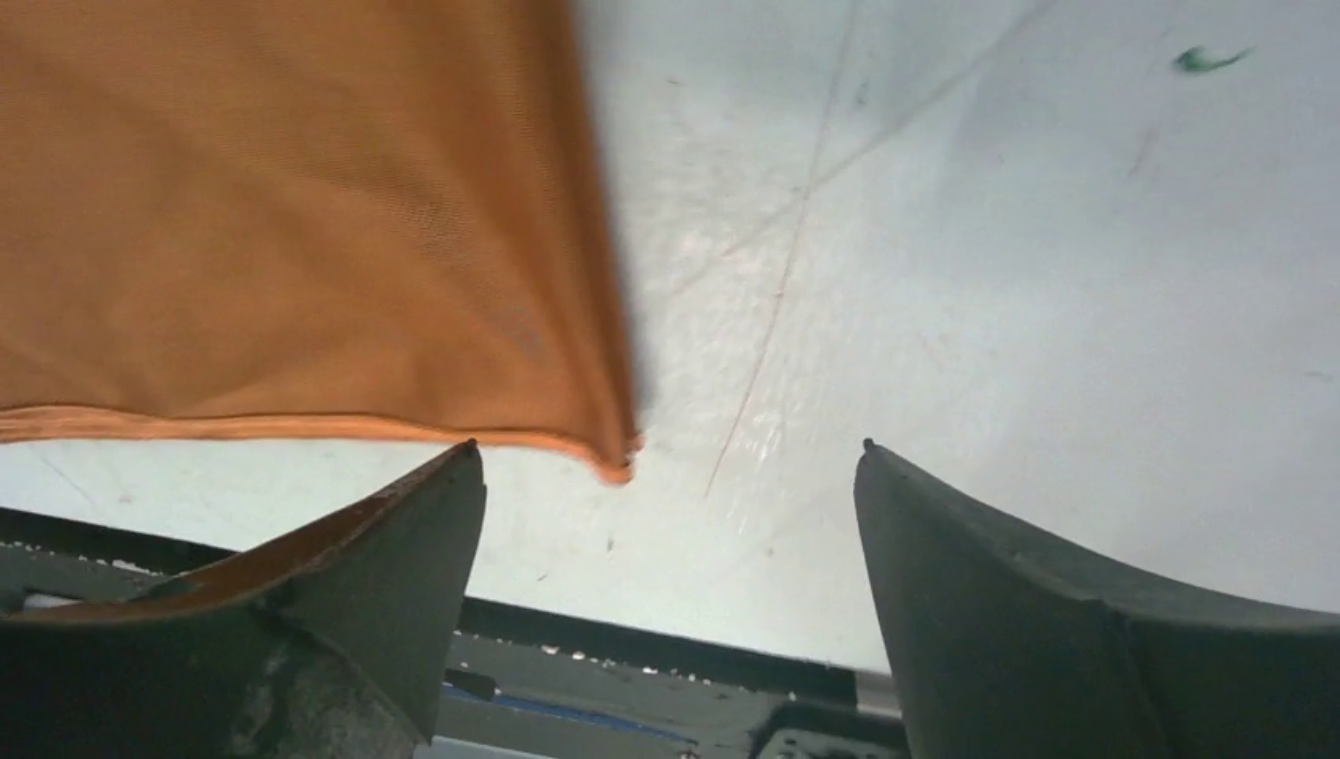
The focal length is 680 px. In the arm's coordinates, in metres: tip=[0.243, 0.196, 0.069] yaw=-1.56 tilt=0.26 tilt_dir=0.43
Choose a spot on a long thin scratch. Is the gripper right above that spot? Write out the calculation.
Long thin scratch: pixel (825, 125)
Where the gripper would land: (688, 333)
Offset right in the image ≈ 0.030 m
Offset up in the image ≈ 0.058 m
Image right, in the arm's axes = (cos(yaw), sin(yaw)) = (cos(-1.56), sin(-1.56)) = (0.011, -1.000)
Image up, in the arm's axes = (-sin(yaw), cos(yaw)) = (1.000, 0.011)
Move = offset right * image right + offset up * image up = 0.030 * (0.011, -1.000) + 0.058 * (1.000, 0.011) = (0.058, -0.029) m
New position = tip + move = (0.243, 0.196) + (0.058, -0.029) = (0.301, 0.167) m
Length of the move = sqrt(0.058^2 + (-0.029)^2) = 0.065 m
Lined up (within 0.02 m)? 0.065 >= 0.02, so no
